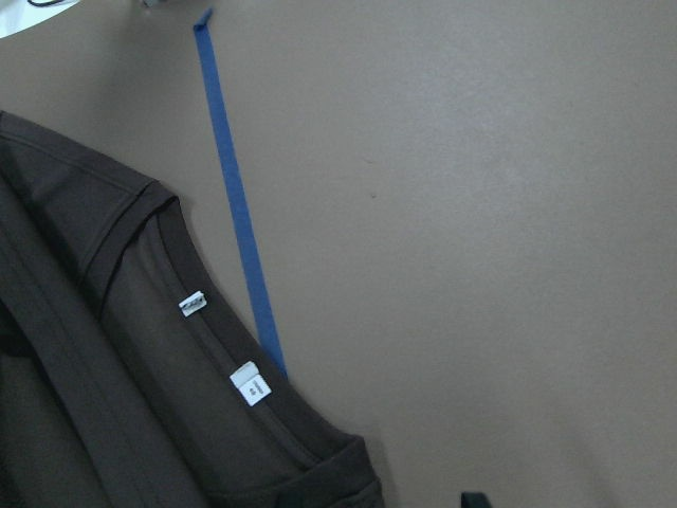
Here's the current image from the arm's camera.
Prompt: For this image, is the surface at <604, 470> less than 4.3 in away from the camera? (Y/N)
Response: N.

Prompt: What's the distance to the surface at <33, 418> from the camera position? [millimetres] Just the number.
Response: 258

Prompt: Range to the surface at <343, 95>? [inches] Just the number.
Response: 11.5

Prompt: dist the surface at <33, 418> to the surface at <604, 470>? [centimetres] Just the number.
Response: 27.9

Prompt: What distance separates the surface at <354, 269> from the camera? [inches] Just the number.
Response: 10.0

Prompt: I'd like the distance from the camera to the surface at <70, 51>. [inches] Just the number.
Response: 13.4

